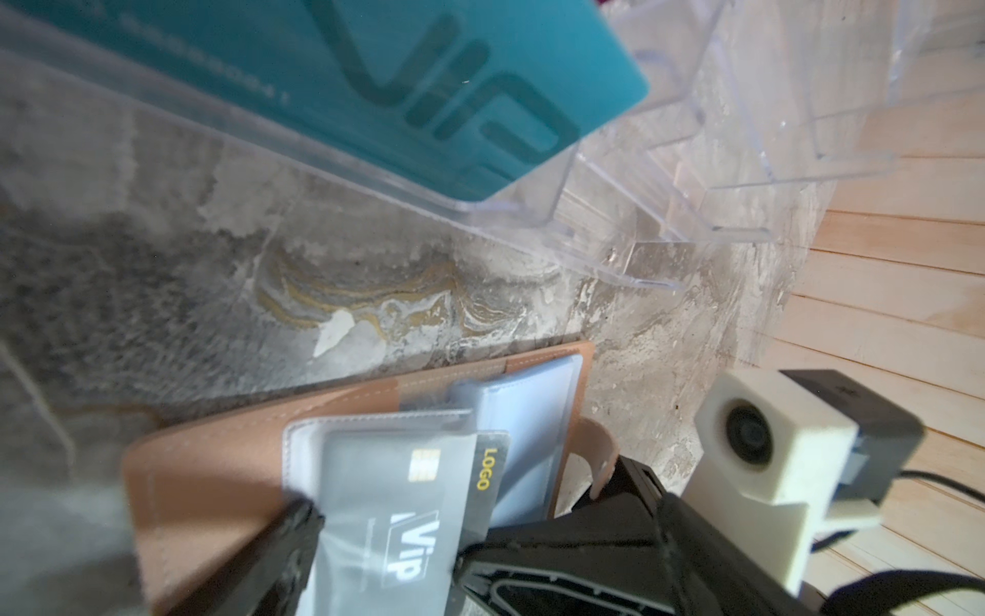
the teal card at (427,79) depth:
0.054m
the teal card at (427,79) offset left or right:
0.009m to the left
